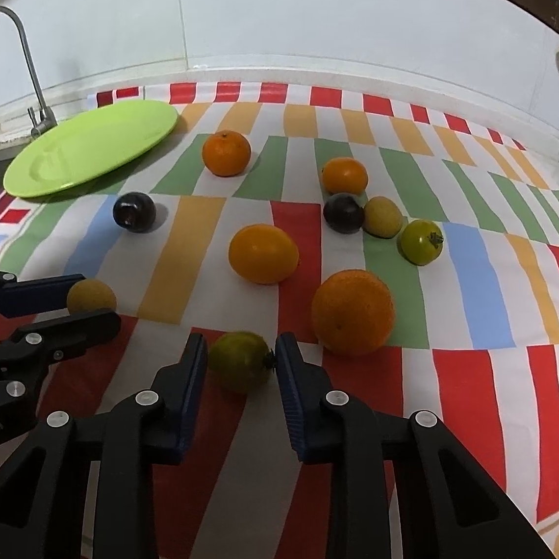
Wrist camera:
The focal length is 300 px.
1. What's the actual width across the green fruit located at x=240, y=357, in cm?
2.5 cm or so.
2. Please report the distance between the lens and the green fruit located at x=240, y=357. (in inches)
4.5 in or so.
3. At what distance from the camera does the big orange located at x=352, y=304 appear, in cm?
Approximately 12.0 cm.
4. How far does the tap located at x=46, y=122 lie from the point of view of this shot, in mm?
Its depth is about 368 mm.
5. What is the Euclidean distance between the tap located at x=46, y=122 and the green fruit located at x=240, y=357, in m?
0.471 m or so.
